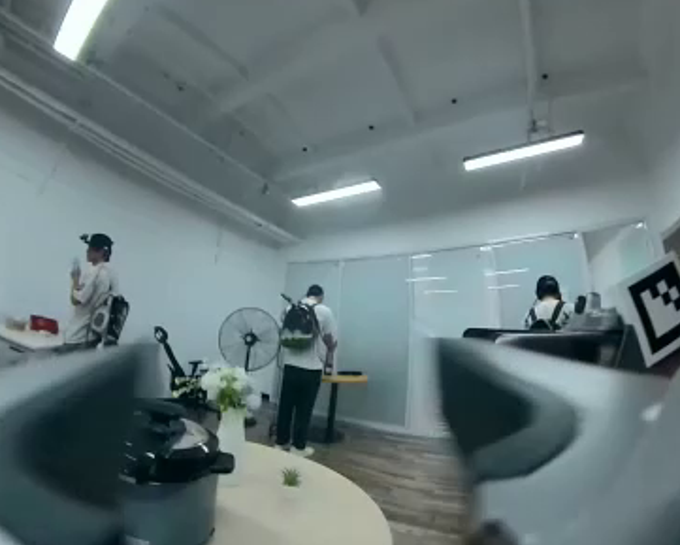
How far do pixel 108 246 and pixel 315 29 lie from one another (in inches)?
113.30

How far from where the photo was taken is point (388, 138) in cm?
349.5

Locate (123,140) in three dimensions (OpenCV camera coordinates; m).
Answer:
(-2.282, -1.316, 2.249)

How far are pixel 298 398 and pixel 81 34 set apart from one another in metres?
3.612

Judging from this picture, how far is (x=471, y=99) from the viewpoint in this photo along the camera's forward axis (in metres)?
2.986

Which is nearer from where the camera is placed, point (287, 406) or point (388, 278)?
point (287, 406)

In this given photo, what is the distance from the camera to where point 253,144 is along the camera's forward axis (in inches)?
153.15

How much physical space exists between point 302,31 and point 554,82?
3017 mm

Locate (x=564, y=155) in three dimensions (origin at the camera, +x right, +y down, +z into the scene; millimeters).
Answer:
(3311, -1512, 3390)

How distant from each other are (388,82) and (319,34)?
967mm

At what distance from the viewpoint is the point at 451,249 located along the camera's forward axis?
4.027 meters

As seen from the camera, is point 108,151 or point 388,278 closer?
point 108,151

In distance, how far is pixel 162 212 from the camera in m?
3.302

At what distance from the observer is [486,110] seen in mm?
2942

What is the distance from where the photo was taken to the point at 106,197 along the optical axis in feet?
8.512

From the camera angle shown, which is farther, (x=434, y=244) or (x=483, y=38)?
(x=434, y=244)

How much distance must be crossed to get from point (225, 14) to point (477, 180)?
399.8 cm

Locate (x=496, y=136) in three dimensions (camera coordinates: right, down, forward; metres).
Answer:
(2.215, -1.766, 3.418)

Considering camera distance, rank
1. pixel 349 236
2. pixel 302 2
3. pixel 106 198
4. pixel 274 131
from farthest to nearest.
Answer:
pixel 349 236 > pixel 274 131 > pixel 106 198 > pixel 302 2

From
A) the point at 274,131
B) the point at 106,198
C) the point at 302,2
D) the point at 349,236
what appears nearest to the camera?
the point at 302,2

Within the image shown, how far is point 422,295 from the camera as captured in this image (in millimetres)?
4085

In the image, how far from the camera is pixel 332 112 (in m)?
3.281

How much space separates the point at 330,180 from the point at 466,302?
9.285 ft
